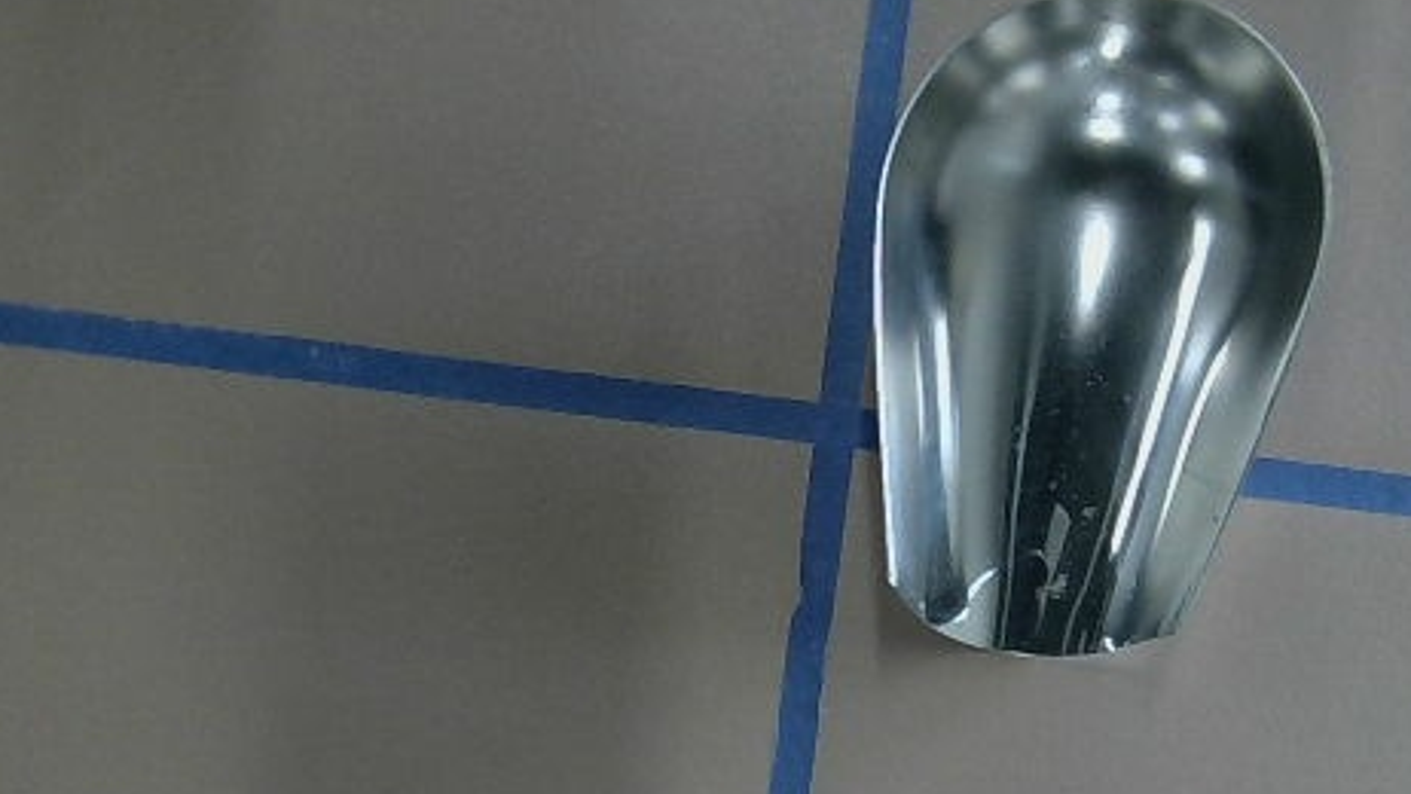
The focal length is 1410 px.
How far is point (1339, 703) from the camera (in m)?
0.344
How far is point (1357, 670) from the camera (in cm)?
34.4
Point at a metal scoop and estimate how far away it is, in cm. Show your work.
Position in the image: (1094, 358)
Edge pixels: (875, 254), (1320, 254)
Size in the image = 1320 - 875 = 445 px
Real size ~ 9.6 cm
Distance = focal length * real size / size in the image = 1410 * 9.6 / 445 = 30.4 cm
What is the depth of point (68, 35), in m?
0.337
